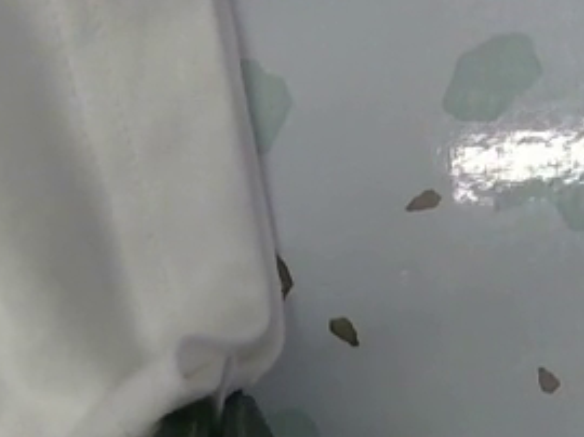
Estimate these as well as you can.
point 466,371 depth value: 0.143 m
point-to-point distance point 31,418–point 204,418: 0.037 m
distance camera to point 31,418: 0.145 m
